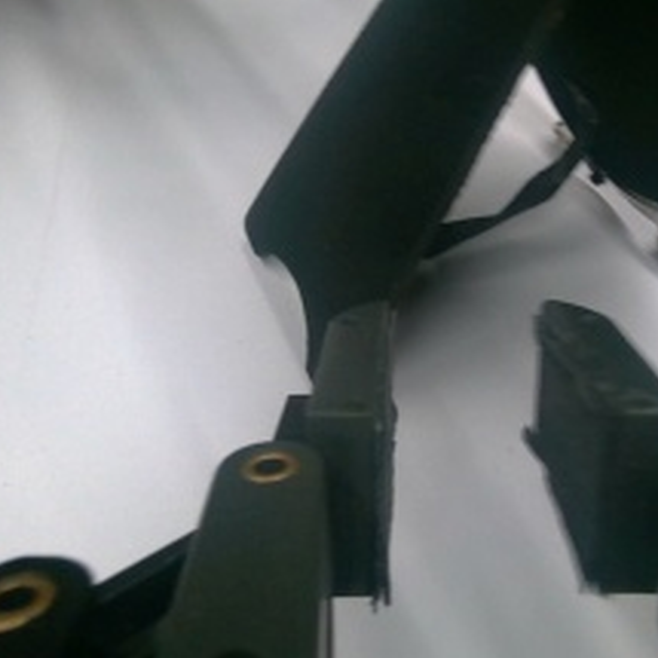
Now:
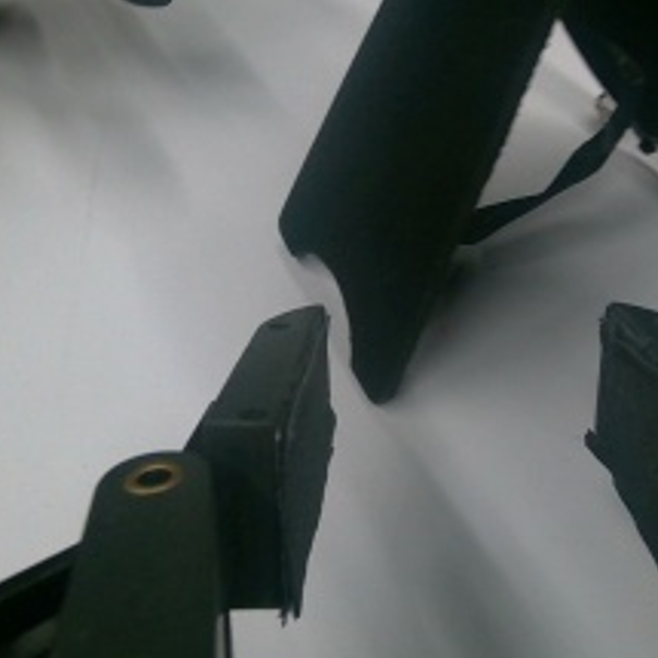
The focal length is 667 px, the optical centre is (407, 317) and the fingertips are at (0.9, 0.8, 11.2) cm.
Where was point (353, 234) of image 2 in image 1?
[317, 240]
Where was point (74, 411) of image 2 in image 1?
[37, 393]
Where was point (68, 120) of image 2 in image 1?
[53, 95]
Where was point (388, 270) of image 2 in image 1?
[349, 281]
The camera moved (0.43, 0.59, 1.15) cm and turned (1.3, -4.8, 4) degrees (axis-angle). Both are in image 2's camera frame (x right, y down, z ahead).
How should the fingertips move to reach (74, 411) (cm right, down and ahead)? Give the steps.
In image 1: (37, 393)
Lens distortion: small
Corrected for the turn = (37, 393) rotated by (-1.3, 4.8, -4) degrees = (112, 428)
Disparity in x = 112 - 74 = 38 px
Pixels from centre = 112 - 407 = -295 px
Depth = (focal length * move right - pixels from centre * move ahead) / disparity = (667 * 0.43 - (-295) * 1.15) / 38 = (286.81 - (-339.25)) / 38 = 626.06 / 38 = 16.5 cm
Right of the camera = (x - centre x) * depth / focal length = (74 - 407) * 16.5 / 667 = -8.2 cm
Down from the camera = (y - centre y) * depth / focal length = (411 - 317) * 16.5 / 667 = 2.3 cm
From the fingertips = (right, down, depth) - fingertips = (-8.2, 2.3, 16.5) - (0.9, 0.8, 11.2) = (-9.1, 1.5, 5.3) cm
Between the fingers? no
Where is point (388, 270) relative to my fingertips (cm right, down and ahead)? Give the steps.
In image 1: (349, 281)
Lens distortion: small
Corrected for the turn = (349, 281) rotated by (-1.3, 4.8, -4) degrees = (403, 298)
Disparity in y = 298 - 270 = 28 px
Pixels from centre = 298 - 317 = -19 px
Depth = (focal length * move down - pixels from centre * move ahead) / disparity = (667 * 0.59 - (-19) * 1.15) / 28 = (393.53 - (-21.85)) / 28 = 415.38 / 28 = 14.8 cm
Right of the camera = (x - centre x) * depth / focal length = (388 - 407) * 14.8 / 667 = -0.4 cm
Down from the camera = (y - centre y) * depth / focal length = (270 - 317) * 14.8 / 667 = -1.0 cm
From the fingertips = (right, down, depth) - fingertips = (-0.4, -1.0, 14.8) - (0.9, 0.8, 11.2) = (-1.3, -1.8, 3.6) cm
Between the fingers? no
